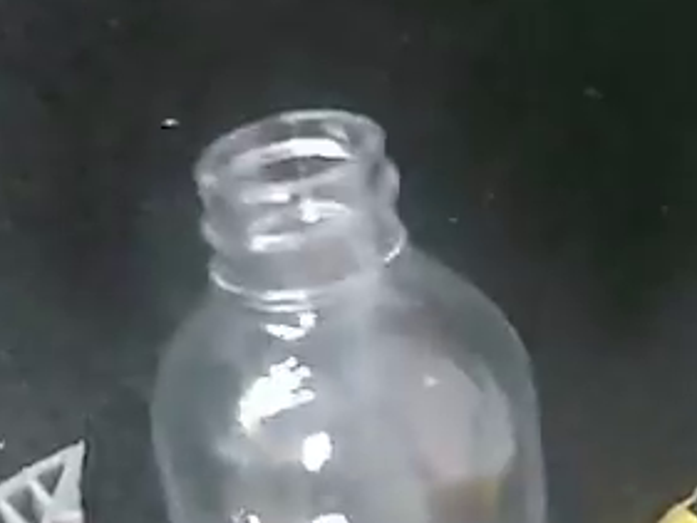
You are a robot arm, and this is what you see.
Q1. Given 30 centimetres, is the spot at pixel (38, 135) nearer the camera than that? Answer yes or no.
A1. yes

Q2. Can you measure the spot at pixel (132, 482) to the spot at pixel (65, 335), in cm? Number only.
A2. 2.4

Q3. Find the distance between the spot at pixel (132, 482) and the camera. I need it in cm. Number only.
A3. 14.7

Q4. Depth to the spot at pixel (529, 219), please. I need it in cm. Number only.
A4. 14.4

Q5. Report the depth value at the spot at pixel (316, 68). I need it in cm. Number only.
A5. 12.9

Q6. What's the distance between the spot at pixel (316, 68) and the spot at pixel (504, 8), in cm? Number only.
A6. 2.2

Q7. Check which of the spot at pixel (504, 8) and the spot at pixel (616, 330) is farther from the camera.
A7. spot at pixel (616, 330)

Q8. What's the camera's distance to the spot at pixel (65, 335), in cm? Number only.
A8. 13.6

